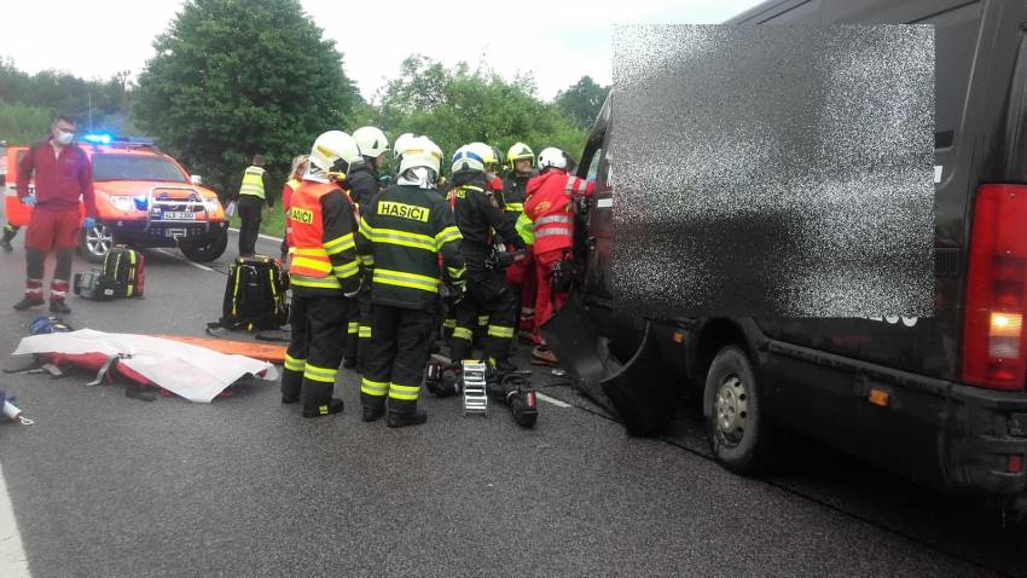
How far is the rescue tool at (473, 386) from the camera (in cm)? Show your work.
Opposite edges: (473, 359), (475, 414)
True size across the view ≈ 36.7 cm
Size in pixels = √((475 − 473)² + (414 − 359)²) = 55 px
Focal length ≈ 880 px
Depth = focal length × true size / size in pixels = 880 × 36.7 / 55 = 587.2 cm
